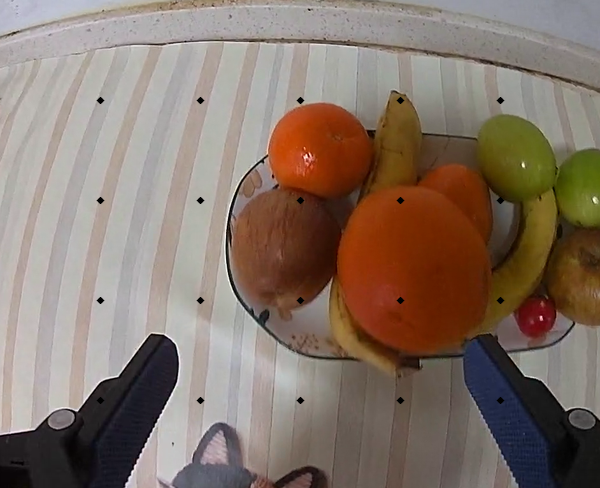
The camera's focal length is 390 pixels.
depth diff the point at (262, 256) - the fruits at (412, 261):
4.7 cm
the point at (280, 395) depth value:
24.8 cm
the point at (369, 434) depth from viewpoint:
23.9 cm
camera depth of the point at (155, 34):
32.0 cm
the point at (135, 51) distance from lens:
33.0 cm
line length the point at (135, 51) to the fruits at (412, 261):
33.5 cm
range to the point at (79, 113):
31.4 cm
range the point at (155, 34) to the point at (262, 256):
26.4 cm
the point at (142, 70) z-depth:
32.4 cm
